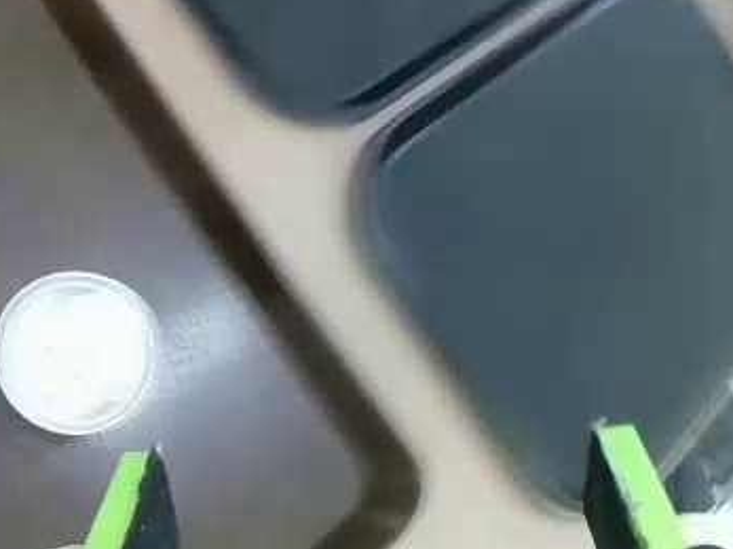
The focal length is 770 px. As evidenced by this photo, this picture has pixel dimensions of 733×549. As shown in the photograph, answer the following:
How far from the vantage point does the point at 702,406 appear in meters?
0.48

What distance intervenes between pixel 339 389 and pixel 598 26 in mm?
313

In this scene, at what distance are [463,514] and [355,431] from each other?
0.08m

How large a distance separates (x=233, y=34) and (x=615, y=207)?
262mm

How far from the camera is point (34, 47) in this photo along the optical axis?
354mm

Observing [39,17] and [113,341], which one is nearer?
[113,341]

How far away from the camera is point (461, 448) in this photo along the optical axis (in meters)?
0.41

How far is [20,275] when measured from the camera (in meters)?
0.34

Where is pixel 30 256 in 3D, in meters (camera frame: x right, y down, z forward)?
(-0.159, -0.007, 0.339)

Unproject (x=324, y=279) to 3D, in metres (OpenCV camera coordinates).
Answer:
(-0.022, 0.003, 0.394)

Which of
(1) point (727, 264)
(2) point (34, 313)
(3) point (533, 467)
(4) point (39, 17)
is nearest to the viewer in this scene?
(2) point (34, 313)

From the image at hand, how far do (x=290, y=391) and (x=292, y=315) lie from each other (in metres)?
0.04

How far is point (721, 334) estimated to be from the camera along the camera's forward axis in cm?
49.9

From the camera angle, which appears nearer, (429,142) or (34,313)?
(34,313)

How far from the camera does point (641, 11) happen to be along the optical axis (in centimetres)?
51.7

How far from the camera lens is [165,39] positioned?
0.38 m

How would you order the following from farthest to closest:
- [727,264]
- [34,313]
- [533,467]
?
[727,264]
[533,467]
[34,313]

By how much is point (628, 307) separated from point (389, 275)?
167 millimetres

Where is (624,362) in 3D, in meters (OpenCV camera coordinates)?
(0.161, 0.056, 0.460)

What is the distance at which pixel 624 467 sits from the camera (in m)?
0.12

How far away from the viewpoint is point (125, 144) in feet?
1.20

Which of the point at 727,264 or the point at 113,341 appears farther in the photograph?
the point at 727,264

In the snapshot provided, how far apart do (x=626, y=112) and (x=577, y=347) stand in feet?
0.55
